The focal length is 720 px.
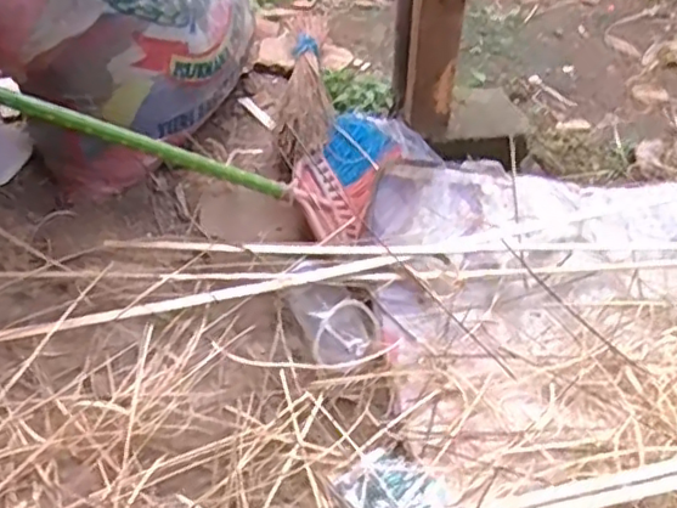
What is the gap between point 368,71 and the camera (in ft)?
4.445

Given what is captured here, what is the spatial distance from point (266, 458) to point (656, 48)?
4.093 feet

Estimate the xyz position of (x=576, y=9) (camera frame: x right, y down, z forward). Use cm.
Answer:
(55.0, -56.6, 167.5)

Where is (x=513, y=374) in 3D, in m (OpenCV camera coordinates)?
(0.208, 0.144, 0.860)

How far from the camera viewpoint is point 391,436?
798 millimetres

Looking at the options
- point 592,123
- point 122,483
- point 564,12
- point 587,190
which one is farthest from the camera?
point 564,12

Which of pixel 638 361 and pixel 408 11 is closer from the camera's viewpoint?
pixel 638 361

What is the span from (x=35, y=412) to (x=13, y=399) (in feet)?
0.100

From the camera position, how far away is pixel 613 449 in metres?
0.805

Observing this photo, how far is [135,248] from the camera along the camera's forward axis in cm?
94.2

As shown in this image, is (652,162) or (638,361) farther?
(652,162)

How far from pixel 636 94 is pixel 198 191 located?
2.876 feet

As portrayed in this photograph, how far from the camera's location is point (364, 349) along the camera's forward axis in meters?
0.886

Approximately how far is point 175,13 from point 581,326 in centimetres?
66.8

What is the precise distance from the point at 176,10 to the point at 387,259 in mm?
430

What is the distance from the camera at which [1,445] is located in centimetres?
74.4

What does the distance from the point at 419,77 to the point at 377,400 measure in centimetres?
50.7

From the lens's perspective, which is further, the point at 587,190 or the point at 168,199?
the point at 587,190

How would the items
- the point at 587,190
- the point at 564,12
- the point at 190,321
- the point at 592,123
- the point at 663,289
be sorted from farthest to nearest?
the point at 564,12 > the point at 592,123 > the point at 587,190 > the point at 663,289 > the point at 190,321

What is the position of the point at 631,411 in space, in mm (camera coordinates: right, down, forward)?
(339, 182, 839)

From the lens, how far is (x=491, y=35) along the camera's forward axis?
5.096 ft

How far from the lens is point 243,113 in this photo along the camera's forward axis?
1.196m

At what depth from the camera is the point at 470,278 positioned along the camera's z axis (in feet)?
3.108
